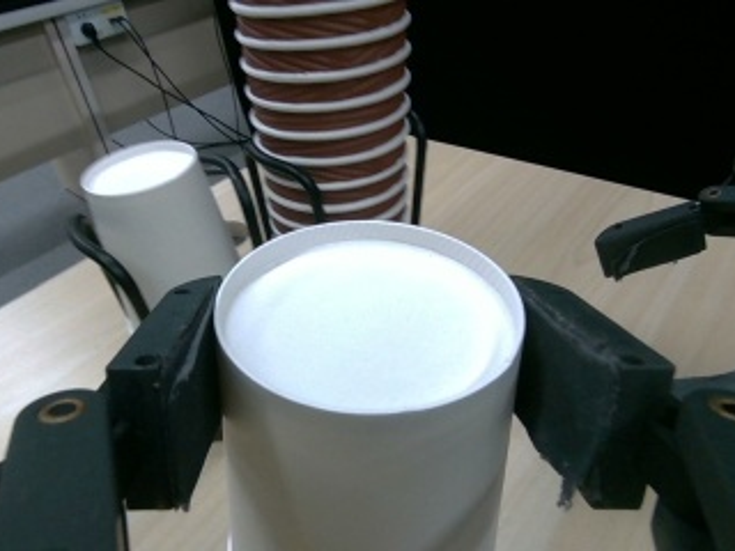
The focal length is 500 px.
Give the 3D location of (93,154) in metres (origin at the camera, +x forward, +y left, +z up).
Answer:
(1.468, 0.848, 0.373)

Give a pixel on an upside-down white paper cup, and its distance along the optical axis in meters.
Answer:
(370, 334), 0.089 meters

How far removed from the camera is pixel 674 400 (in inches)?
2.91

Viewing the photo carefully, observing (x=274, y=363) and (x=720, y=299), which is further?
(x=720, y=299)

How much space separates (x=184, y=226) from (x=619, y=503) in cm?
19.6

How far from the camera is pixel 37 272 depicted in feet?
4.975

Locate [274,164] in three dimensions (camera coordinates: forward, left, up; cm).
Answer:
(25.7, 4.9, 5.8)

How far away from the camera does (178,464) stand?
72 millimetres

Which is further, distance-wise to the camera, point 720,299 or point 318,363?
point 720,299

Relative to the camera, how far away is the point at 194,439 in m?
0.078

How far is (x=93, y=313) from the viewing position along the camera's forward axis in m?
0.367

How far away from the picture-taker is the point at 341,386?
0.080 m

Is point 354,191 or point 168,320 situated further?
point 354,191

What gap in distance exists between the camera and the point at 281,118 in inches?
9.77

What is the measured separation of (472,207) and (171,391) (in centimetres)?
40.1

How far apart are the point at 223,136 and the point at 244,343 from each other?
2059 mm

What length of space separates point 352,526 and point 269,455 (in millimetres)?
18

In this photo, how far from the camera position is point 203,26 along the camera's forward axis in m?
1.578
